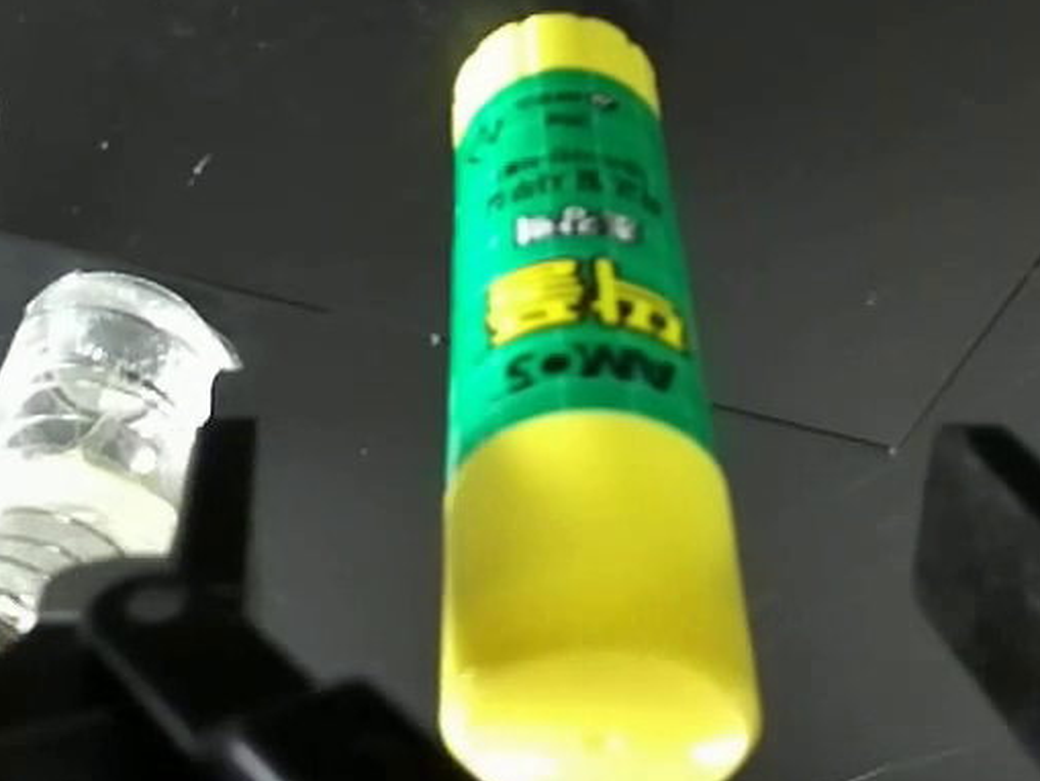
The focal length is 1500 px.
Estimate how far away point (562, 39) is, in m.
0.213
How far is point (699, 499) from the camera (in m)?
0.150
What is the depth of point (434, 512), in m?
0.408
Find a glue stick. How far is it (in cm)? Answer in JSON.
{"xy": [597, 667], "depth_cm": 13.6}
